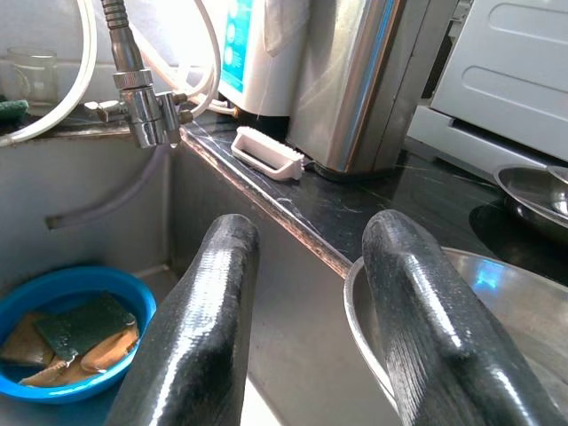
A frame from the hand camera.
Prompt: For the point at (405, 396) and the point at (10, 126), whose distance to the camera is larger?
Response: The point at (10, 126) is further away.

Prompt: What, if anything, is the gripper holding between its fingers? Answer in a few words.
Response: Nothing, it is empty

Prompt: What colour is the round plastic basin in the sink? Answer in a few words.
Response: Blue

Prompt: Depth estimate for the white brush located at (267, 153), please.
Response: The camera is 34.6 cm from the white brush located at (267, 153).

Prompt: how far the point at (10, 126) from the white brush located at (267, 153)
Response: It's about 23.7 cm.

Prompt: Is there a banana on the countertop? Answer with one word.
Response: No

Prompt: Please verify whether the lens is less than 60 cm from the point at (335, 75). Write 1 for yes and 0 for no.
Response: 1

